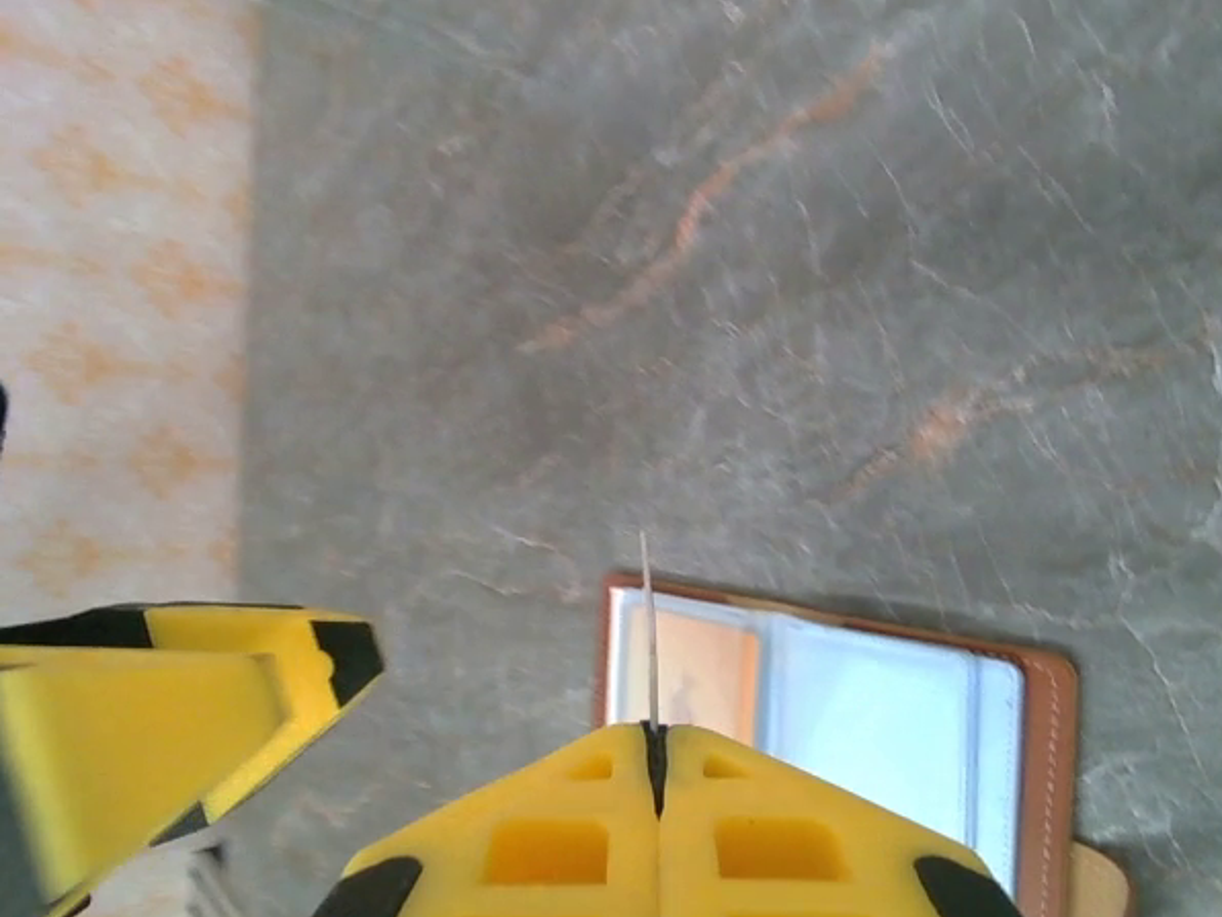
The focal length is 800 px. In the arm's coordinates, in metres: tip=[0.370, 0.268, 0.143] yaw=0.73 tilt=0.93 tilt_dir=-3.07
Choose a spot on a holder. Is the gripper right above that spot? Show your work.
Holder: at (882, 708)
Going straight down, the gripper lands at: (1069, 644)
Gap right in the picture ≈ -0.042 m
Gap up in the picture ≈ -0.020 m
Picture right, in the arm's axes = (cos(yaw), sin(yaw)) = (cos(0.73), sin(0.73)) = (0.745, 0.667)
Picture up, in the arm's axes = (-sin(yaw), cos(yaw)) = (-0.667, 0.745)
Move = gap right * picture right + gap up * picture up = -0.042 * (0.745, 0.667) + (-0.020) * (-0.667, 0.745) = (-0.018, -0.043) m
New position = tip + move = (0.370, 0.268) + (-0.018, -0.043) = (0.352, 0.225) m
Distance to move = sqrt((-0.018)^2 + (-0.043)^2) = 0.047 m
Lined up (within 0.02 m)? 0.047 >= 0.02, so no
